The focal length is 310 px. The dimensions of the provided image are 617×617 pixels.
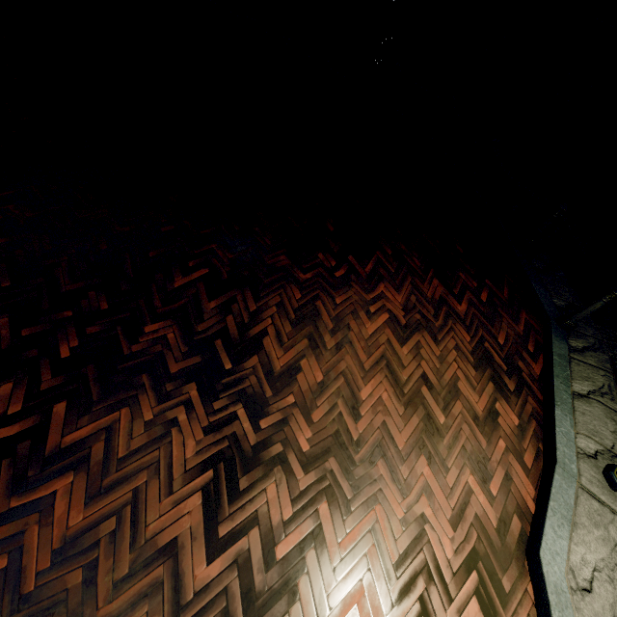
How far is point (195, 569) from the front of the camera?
2.32 metres

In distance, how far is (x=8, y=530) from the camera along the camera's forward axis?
221 centimetres

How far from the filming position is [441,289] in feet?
16.0

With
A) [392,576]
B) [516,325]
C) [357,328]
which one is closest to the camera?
[392,576]

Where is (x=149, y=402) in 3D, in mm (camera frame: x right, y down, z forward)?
(-1504, 891, 2926)

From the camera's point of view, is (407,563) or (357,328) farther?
(357,328)

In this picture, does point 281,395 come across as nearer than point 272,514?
No

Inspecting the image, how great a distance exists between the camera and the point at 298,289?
13.7ft

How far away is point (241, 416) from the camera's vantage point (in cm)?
304

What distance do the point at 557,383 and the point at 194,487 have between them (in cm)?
452

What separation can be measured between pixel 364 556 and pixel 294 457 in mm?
975

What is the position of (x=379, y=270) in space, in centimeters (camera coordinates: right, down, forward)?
(111, -59, 482)

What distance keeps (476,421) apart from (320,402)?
6.28ft

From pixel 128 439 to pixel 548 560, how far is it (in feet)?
12.8

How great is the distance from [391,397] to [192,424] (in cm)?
216

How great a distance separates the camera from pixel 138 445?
2.70 m

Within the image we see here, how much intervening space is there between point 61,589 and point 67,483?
66cm

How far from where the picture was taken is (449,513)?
298cm

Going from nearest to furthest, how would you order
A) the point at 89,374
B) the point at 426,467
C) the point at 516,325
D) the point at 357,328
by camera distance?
the point at 89,374 < the point at 426,467 < the point at 357,328 < the point at 516,325

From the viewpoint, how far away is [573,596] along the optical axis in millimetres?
2670

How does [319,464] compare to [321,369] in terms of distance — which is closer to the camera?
[319,464]

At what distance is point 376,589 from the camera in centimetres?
251

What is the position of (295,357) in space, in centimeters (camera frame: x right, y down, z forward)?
(-15, 56, 358)
